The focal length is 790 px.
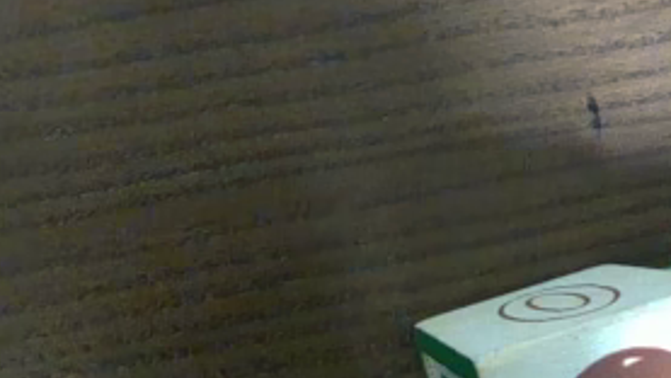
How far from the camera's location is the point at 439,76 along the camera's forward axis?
0.111 meters

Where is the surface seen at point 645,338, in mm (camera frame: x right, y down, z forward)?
(33, 16, 82)

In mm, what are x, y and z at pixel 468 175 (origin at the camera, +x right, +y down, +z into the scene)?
(19, -2, 111)

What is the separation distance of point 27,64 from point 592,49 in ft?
0.255

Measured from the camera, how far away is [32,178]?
0.103 m

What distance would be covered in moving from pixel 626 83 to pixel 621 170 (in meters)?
0.013

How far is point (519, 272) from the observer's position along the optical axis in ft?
0.366

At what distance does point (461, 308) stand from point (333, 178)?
26 millimetres

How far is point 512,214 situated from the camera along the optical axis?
0.367 ft

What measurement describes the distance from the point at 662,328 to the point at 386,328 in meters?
0.039

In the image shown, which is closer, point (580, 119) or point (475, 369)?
point (475, 369)

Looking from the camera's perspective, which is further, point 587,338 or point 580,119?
point 580,119

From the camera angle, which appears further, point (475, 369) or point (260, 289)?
point (260, 289)

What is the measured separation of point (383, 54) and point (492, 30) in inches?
0.64

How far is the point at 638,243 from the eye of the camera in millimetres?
114

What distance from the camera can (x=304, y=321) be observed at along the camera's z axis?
107mm

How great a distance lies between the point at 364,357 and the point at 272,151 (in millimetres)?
31

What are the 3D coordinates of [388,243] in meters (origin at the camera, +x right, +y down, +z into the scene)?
(0.007, 0.008, 0.109)

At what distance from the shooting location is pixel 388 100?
0.110 metres

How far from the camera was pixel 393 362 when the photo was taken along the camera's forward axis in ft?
0.356

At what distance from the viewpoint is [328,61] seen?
10.9 cm
